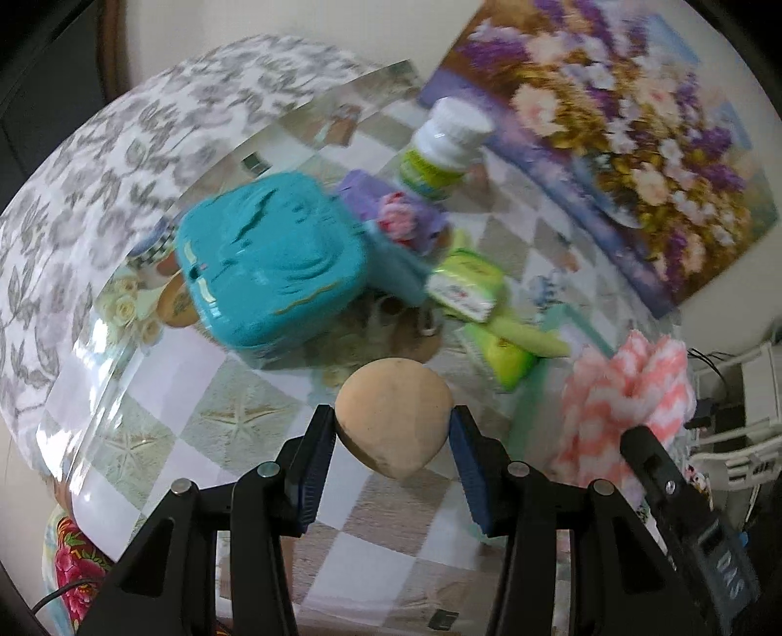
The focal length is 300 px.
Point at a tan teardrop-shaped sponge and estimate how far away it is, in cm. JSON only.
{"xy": [395, 405], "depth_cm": 11.5}
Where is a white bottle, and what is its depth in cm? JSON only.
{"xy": [444, 148], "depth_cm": 20.6}
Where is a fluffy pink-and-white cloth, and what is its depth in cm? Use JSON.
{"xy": [636, 387], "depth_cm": 10.2}
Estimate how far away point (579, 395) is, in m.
0.117
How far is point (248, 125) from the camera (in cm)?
23.8
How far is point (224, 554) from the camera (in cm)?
13.5
